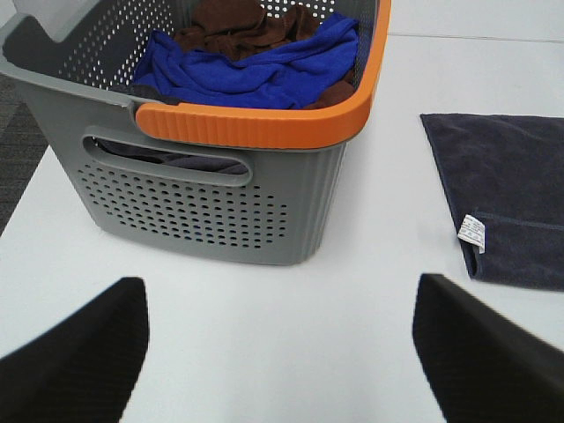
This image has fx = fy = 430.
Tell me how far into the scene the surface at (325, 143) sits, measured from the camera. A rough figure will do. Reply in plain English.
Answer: The surface at (325, 143) sits about 11 in away.
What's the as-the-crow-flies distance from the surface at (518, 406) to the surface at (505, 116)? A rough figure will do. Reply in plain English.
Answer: Looks like 23 in.
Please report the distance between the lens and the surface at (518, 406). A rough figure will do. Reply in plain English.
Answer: I'd estimate 3 in.
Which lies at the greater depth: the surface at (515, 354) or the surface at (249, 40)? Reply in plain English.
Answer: The surface at (249, 40), by depth.
